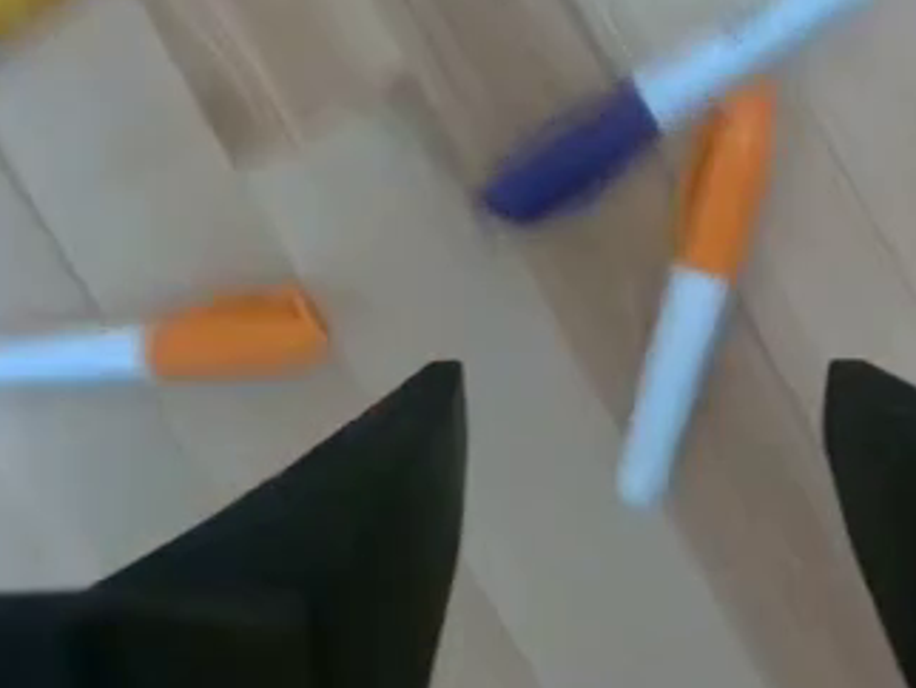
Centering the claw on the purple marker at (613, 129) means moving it 0.000 m to the left and 0.012 m up.
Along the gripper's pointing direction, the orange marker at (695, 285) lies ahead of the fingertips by 0.068 m.
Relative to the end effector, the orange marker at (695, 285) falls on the right.
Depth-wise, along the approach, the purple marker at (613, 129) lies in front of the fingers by 0.077 m.
